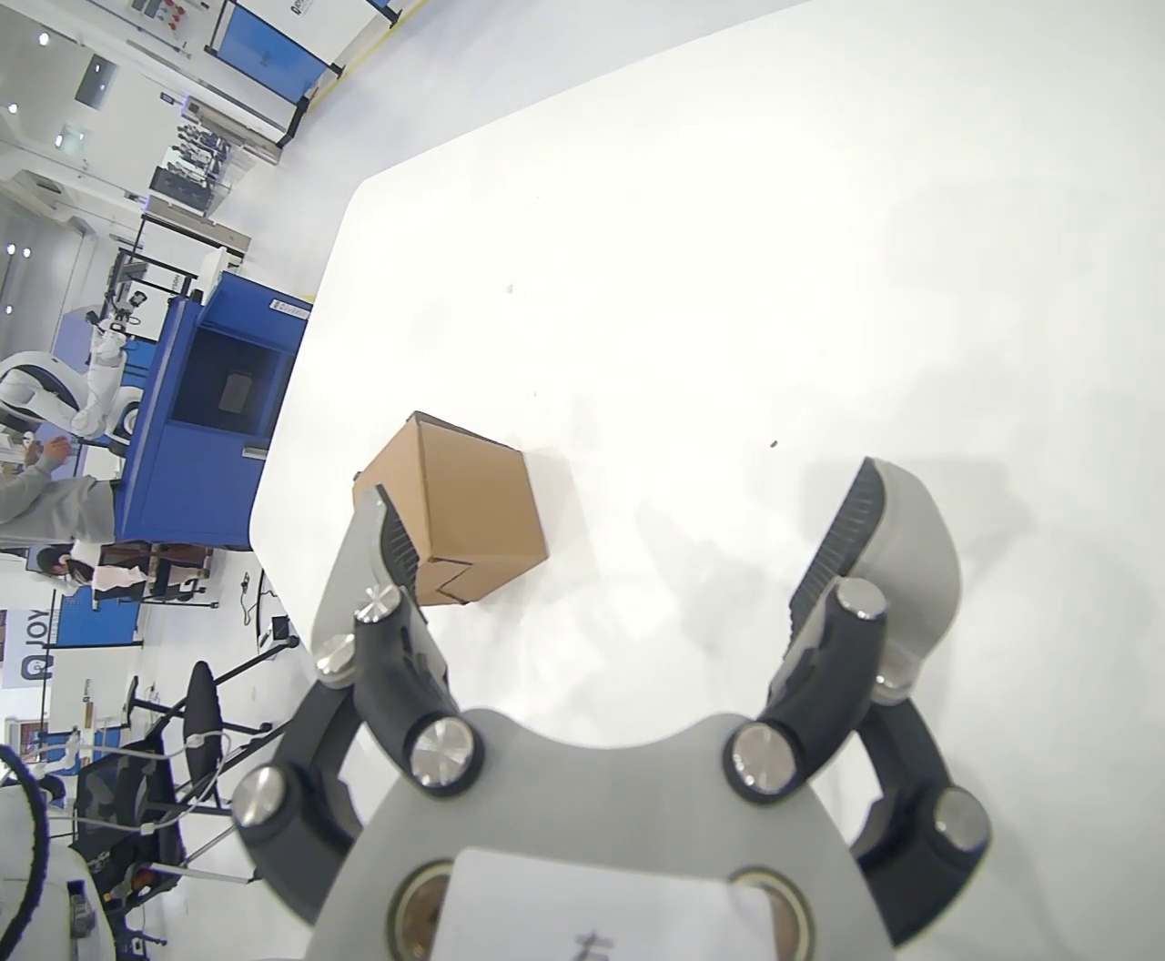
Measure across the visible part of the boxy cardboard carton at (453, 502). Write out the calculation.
Real size ≈ 11.6 cm
Opposite edges: (403, 424), (506, 583)
Apparent size = sqrt((506 - 403)^2 + (583 - 424)^2) = 189 px
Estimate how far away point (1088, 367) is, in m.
0.145
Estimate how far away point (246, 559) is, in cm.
321.2
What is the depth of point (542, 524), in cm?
27.9
